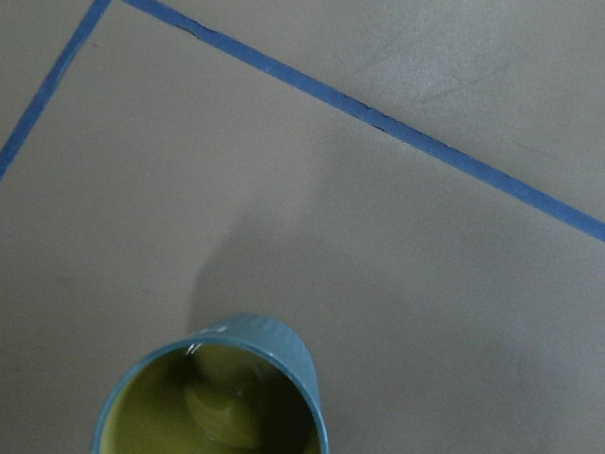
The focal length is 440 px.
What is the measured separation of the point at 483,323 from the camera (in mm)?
250

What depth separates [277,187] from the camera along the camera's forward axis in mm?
257

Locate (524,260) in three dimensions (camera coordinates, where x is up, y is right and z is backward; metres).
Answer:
(-0.020, 0.127, -0.252)

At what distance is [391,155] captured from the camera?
258mm

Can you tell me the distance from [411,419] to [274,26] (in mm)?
243

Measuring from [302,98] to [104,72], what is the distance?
0.397 feet

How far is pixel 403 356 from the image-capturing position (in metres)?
0.249

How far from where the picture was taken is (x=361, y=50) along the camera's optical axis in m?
0.263

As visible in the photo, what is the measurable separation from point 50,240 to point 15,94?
0.303 ft

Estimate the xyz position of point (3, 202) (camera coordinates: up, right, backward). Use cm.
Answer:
(1.3, -17.8, -25.8)

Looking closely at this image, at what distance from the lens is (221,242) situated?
0.836 ft

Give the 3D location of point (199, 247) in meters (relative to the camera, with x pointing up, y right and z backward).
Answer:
(-0.013, -0.060, -0.255)

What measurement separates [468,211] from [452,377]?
96 millimetres

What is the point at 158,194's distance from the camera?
0.258 metres

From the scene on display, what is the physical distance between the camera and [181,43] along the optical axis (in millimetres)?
265

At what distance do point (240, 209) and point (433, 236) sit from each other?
0.372 ft

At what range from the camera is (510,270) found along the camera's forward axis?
0.826ft

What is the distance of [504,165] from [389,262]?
8.8cm
